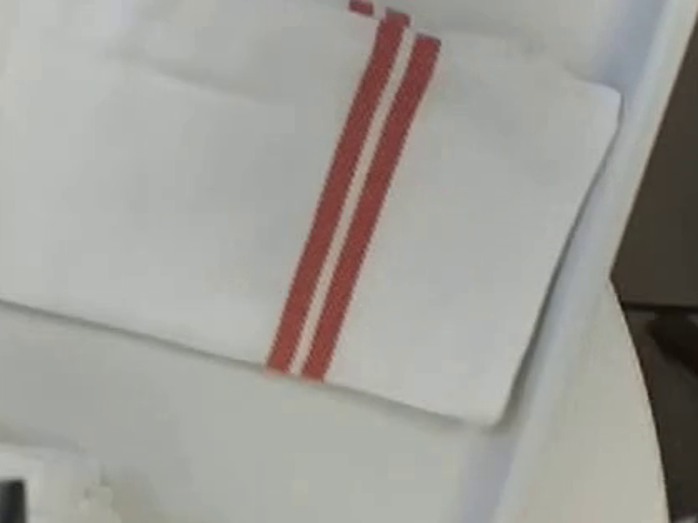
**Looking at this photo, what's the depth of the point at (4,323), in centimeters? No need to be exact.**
Approximately 48 cm.

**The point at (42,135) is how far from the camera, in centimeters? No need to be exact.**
47 cm or so.

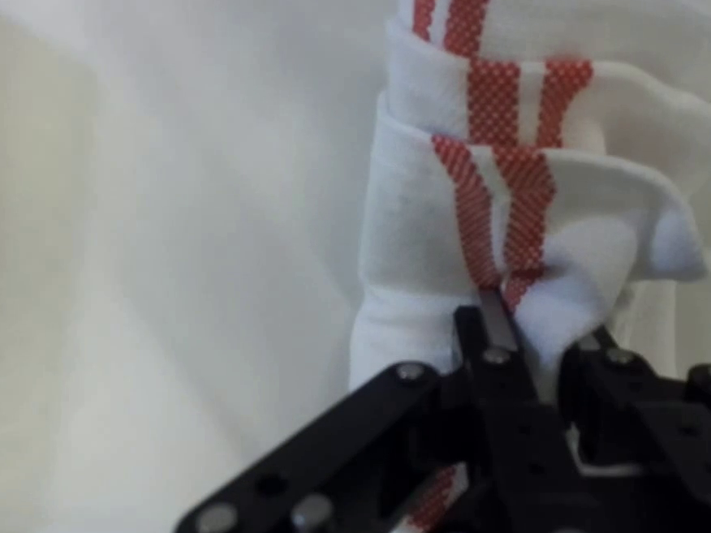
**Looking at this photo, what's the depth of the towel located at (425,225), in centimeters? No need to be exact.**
Approximately 14 cm.

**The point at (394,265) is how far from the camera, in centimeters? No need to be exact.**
15 cm or so.

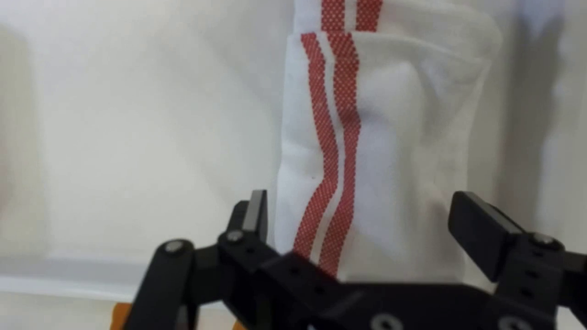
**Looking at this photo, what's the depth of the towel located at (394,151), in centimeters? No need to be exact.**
Approximately 16 cm.

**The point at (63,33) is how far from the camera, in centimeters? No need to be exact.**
21 cm or so.

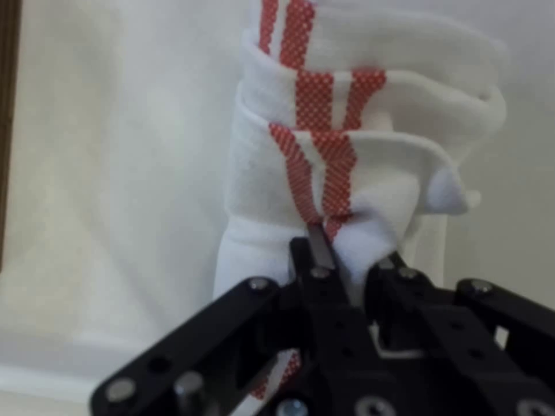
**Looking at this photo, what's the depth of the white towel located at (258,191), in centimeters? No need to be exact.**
Approximately 15 cm.

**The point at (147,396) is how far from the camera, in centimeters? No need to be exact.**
8 cm or so.

